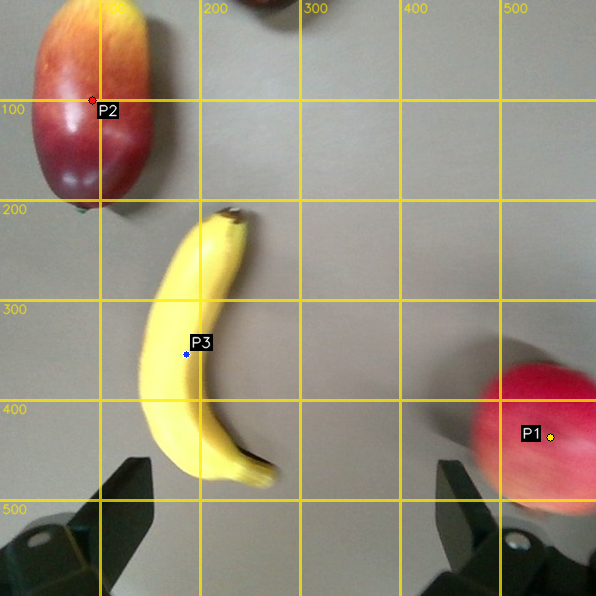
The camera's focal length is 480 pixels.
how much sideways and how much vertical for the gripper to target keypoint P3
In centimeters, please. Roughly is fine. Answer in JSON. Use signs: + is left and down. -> {"left_cm": 8, "down_cm": -2}
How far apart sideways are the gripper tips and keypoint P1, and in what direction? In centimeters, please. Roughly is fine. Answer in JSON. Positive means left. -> {"left_cm": -12}
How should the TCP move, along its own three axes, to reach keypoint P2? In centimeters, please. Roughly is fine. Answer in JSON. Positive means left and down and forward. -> {"left_cm": 12, "down_cm": -16, "forward_cm": 11}
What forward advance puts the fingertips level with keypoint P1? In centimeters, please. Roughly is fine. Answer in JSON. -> {"answer_cm": 7}
